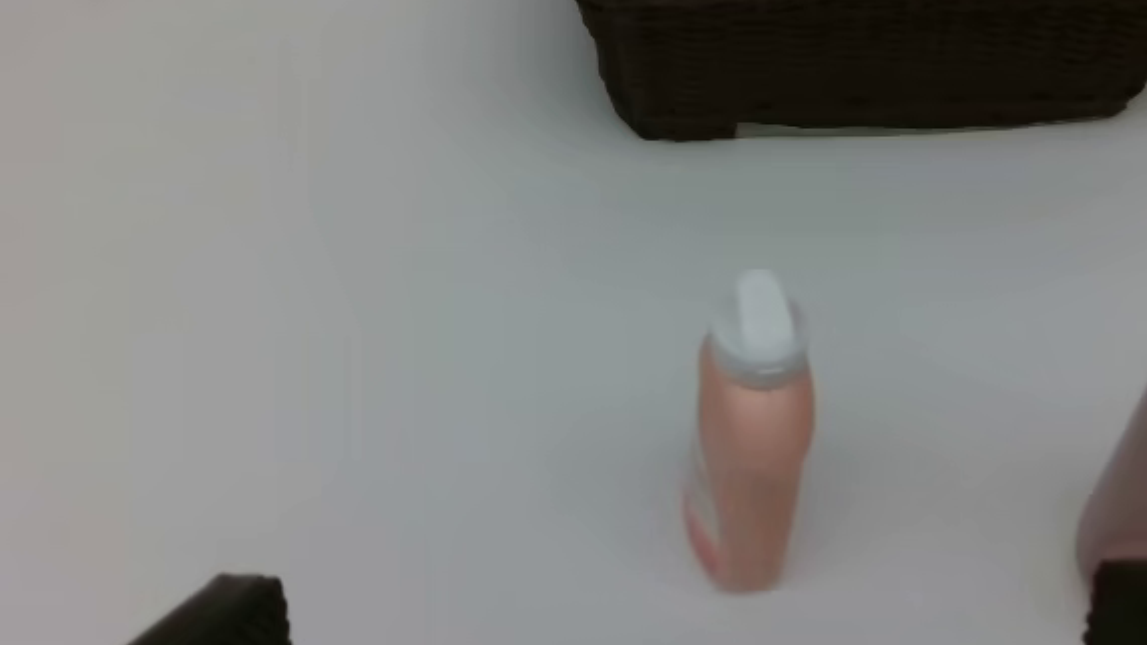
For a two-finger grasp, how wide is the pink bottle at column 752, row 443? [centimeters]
Approx. 3.5 cm.
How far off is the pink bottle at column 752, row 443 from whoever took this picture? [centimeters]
Approx. 34.2 cm.
